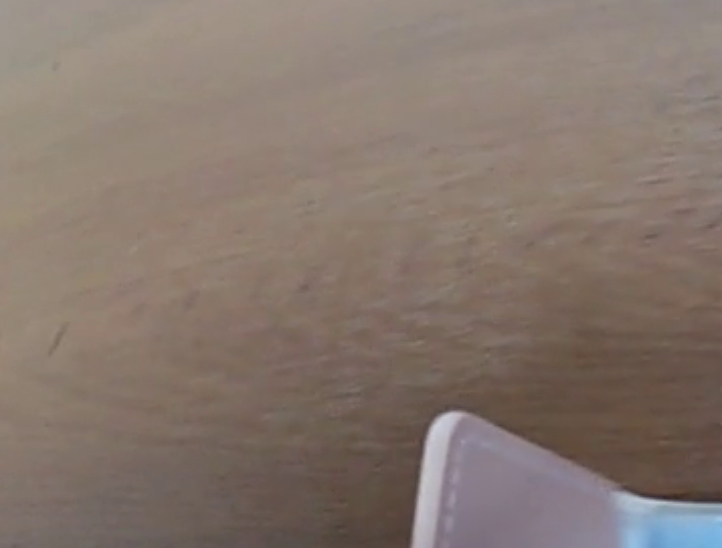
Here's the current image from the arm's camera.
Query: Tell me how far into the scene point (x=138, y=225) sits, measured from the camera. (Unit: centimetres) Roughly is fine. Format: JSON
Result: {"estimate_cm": 22}
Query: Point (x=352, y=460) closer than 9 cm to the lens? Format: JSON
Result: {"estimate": false}
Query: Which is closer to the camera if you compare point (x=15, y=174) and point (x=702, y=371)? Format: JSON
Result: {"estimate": "point (x=702, y=371)"}
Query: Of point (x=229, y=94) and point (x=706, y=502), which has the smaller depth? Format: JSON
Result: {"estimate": "point (x=706, y=502)"}
